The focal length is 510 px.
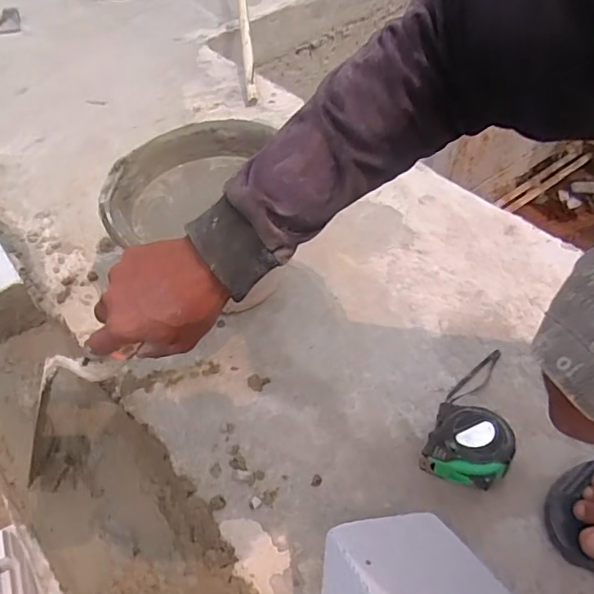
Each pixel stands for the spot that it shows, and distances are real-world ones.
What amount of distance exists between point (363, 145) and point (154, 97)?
0.816 metres

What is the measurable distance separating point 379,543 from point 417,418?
195mm

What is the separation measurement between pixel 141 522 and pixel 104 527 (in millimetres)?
34

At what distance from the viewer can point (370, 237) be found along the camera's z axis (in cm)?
77.0

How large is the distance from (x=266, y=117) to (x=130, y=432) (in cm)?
67.5

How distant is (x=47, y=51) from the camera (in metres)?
1.259

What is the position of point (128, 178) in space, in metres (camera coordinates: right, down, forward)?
(-0.214, -0.150, 0.647)

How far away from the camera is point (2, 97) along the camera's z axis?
3.556ft

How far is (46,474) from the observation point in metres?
0.487

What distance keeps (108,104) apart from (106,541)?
896 millimetres

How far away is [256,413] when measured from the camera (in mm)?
583

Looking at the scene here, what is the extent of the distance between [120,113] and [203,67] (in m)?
0.219

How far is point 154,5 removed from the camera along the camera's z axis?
53.43 inches

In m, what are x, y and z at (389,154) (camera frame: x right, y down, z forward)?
(0.064, -0.100, 0.369)

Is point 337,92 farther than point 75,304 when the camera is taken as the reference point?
No

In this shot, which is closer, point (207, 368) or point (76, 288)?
point (207, 368)

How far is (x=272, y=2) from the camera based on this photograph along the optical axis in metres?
1.311

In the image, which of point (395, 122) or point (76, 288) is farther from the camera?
point (76, 288)

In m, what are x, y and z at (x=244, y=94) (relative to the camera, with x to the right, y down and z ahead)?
(-0.104, -0.395, 1.019)

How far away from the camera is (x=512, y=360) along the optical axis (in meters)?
0.617

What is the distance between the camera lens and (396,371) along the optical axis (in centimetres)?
61.5

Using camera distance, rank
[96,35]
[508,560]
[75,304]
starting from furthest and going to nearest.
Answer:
[96,35] → [75,304] → [508,560]

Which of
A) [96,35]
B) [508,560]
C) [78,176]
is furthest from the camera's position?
[96,35]
